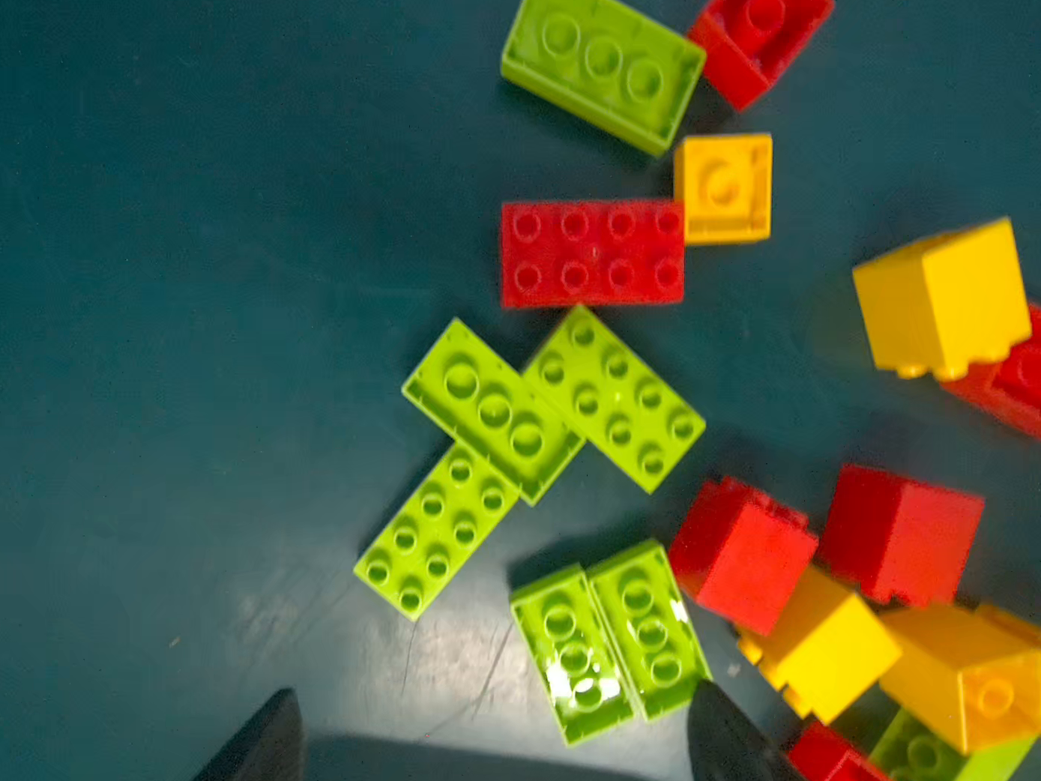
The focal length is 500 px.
Prompt: If this photo were mirrored horizontally, would the red lego at (764, 14) appear to the left or right of the yellow brick at (943, 295)?
Response: Right.

Prompt: Suppose each object is pasted where the other one was. Is the red lego at (764, 14) now to the left or right of the green brick at (603, 61)?
Response: Left.

Prompt: When handing tools across in bottom-to-top image order, which of the yellow brick at (943, 295) or the green brick at (603, 61) passes over first?
Response: The yellow brick.

Prompt: In pixel coordinates with the origin at the top-left and y increasing downward, which has the smaller y value: the yellow brick at (943, 295) or the green brick at (603, 61)?
Response: The green brick.

